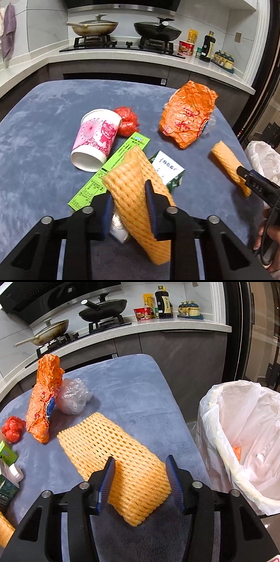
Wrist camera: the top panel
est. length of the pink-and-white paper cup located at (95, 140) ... 103 millimeters
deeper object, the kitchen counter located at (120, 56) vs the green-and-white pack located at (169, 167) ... the kitchen counter
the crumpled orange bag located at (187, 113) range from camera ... 257 millimeters
